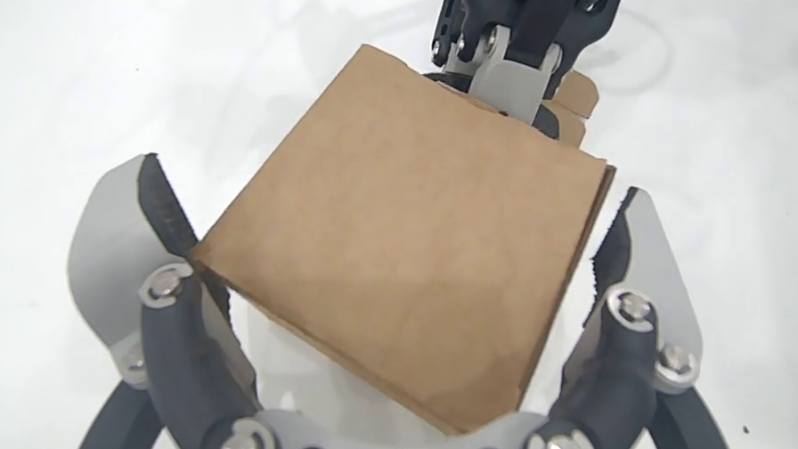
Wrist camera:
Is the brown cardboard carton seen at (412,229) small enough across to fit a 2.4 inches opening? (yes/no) no
